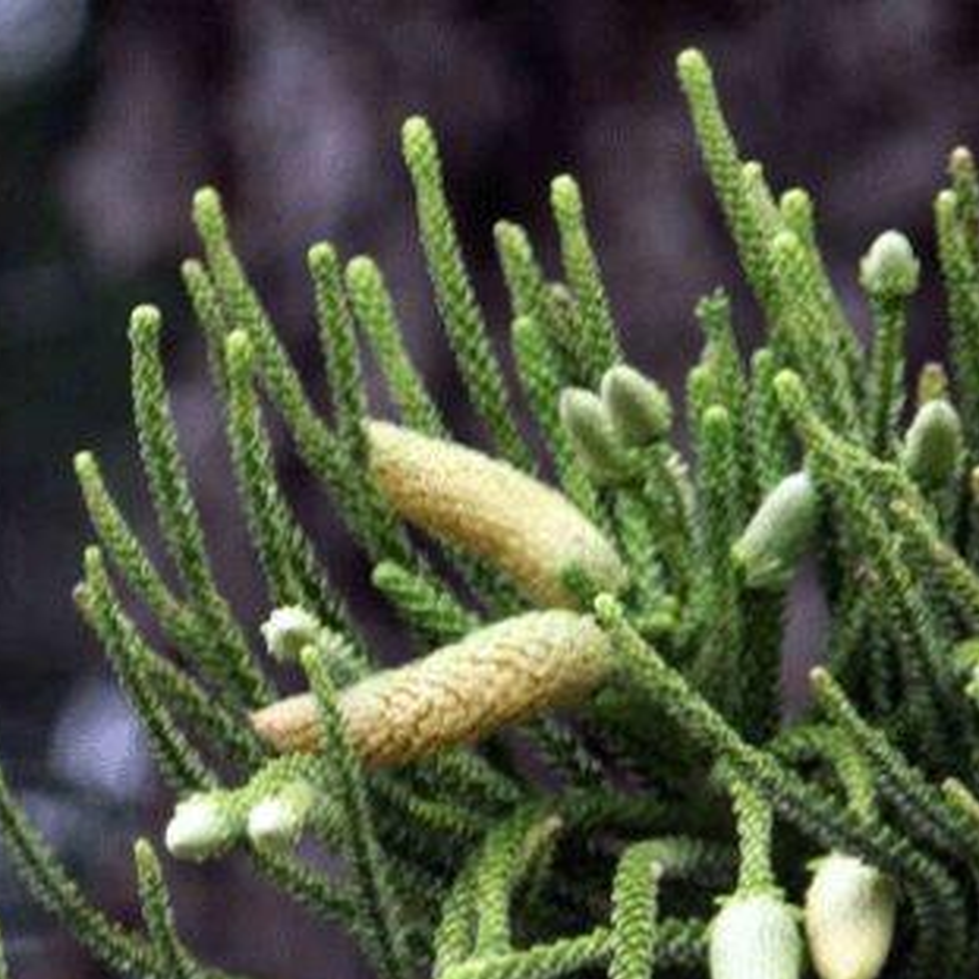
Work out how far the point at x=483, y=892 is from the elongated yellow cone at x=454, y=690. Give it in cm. 3.8 cm
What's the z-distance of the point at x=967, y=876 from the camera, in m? 0.982 m
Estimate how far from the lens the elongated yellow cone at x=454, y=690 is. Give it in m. 0.957 m
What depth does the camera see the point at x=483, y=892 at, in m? 0.956 m
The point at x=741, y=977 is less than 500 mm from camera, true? No
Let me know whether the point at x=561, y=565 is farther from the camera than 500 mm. Yes
